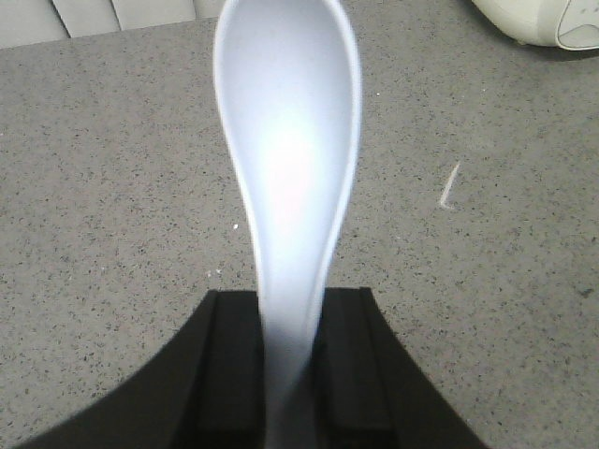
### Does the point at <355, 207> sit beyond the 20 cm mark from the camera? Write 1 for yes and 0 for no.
1

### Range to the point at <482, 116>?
48.5 cm

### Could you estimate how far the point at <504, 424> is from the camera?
32.4 cm

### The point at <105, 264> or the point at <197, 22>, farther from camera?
the point at <197, 22>

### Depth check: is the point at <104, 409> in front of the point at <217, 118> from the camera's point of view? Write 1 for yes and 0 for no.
1

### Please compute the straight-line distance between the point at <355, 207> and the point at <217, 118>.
17.6 cm

